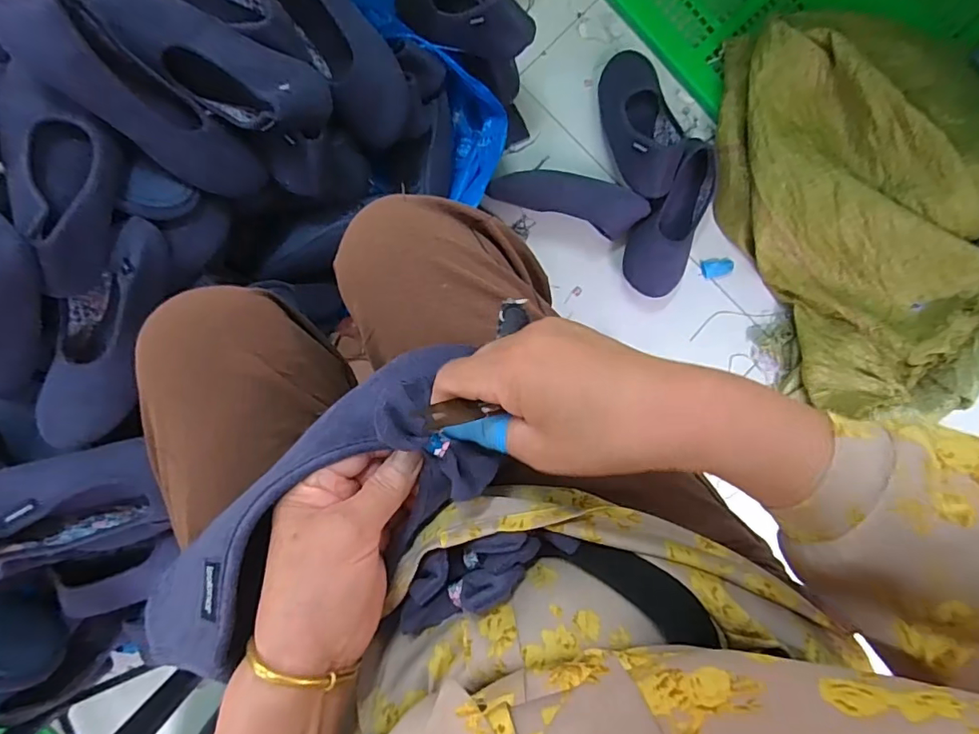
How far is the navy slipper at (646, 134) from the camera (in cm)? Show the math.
Opposite edges: (608, 59), (669, 191)
True size parallel to the image plane ≈ 22.3 cm
Apparent size = √((669 − 608)² + (191 − 59)²) = 145 px
Focal length ≈ 510 px
Depth = focal length × true size ÷ apparent size = 510 × 22.3 ÷ 145 = 78.4 cm
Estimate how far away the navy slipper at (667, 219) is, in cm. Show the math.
Opposite edges: (700, 140), (642, 295)
True size parallel to the image plane ≈ 25.4 cm
Apparent size = √((700 − 642)² + (295 − 140)²) = 165 px
Depth = focal length × true size ÷ apparent size = 510 × 25.4 ÷ 165 = 78.5 cm
